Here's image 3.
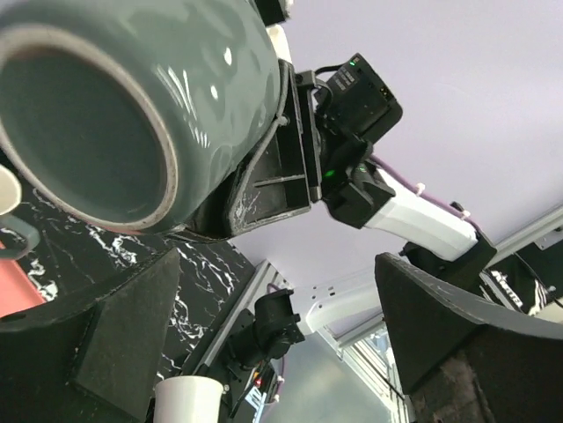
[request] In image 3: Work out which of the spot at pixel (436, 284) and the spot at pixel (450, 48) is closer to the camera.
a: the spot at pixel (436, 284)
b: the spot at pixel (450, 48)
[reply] a
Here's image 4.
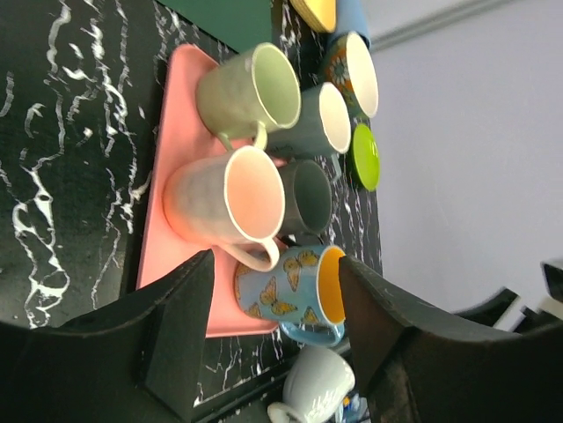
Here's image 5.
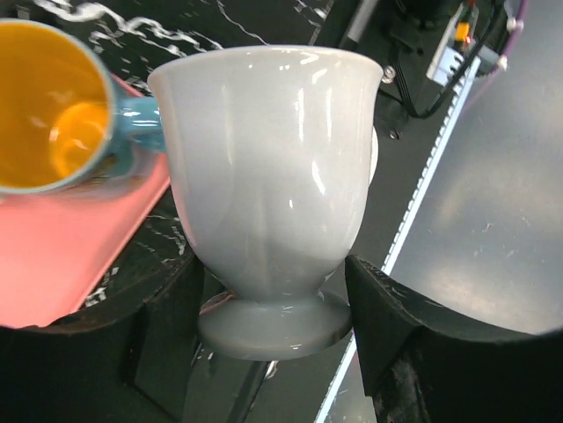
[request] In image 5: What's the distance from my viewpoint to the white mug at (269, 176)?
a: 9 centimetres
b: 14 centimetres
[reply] a
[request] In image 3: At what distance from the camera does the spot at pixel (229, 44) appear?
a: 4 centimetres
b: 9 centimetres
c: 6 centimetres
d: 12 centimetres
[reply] d
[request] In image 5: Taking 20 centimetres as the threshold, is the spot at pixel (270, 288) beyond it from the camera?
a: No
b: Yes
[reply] a
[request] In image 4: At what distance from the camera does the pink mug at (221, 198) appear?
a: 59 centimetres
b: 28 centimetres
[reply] b
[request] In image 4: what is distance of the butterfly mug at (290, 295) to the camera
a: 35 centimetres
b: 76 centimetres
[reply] a
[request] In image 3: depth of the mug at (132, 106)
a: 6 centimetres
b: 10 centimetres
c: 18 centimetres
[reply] b
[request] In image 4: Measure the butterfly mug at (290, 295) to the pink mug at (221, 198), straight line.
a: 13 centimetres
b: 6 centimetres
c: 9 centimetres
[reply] a
